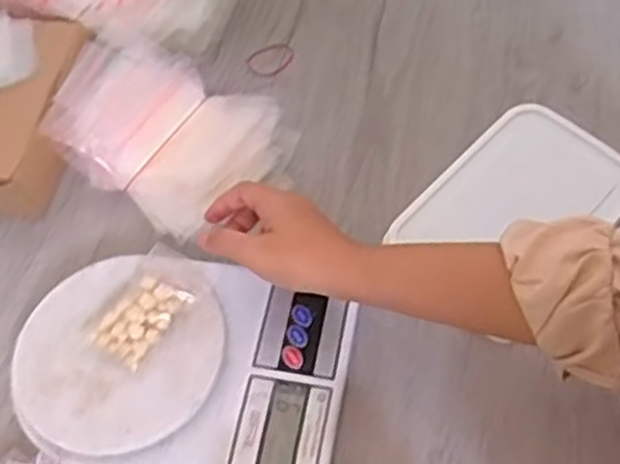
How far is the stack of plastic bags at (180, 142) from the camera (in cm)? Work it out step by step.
Opposite edges: (87, 44), (268, 177)
True size ≈ 17.3 cm
Size in pixels = sqrt((268 - 87)^2 + (177 - 44)^2) = 225 px
Focal length ≈ 780 px
Depth = focal length * true size / size in pixels = 780 * 17.3 / 225 = 60.0 cm
